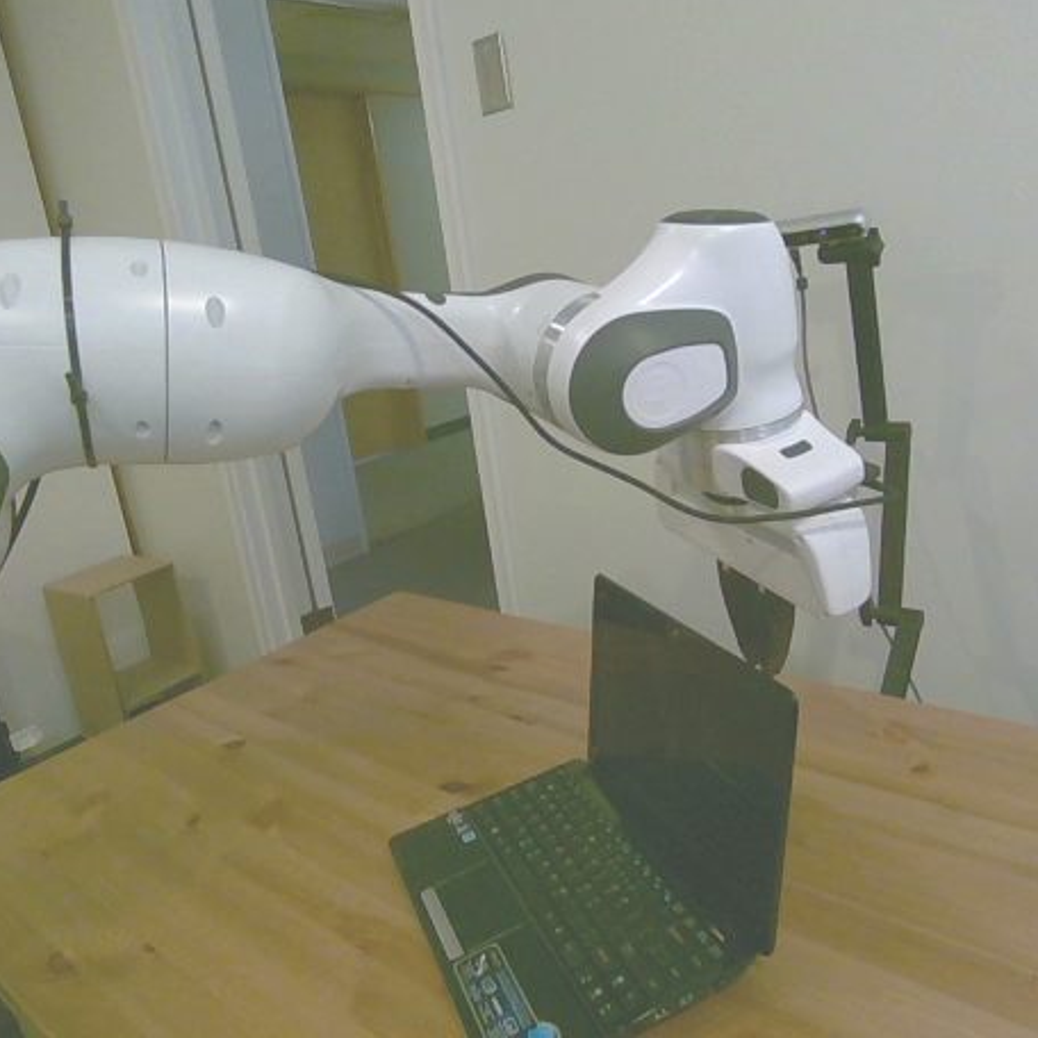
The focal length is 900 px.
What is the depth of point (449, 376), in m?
0.589
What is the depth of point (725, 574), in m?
0.685
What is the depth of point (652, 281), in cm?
52.2
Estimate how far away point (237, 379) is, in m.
0.406
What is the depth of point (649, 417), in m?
0.515
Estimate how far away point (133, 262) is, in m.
0.398
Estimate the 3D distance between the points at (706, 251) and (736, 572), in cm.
25.4
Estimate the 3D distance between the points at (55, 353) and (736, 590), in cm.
48.2
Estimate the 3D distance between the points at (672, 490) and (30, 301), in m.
0.457
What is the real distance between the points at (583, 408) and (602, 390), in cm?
1.6
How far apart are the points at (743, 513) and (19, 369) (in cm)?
44.1
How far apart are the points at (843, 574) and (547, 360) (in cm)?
22.6
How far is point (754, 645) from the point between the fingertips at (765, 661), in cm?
1.5
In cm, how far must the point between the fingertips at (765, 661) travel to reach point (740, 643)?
2.4
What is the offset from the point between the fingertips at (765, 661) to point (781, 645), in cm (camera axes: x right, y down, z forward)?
0.4, -1.8, -3.2
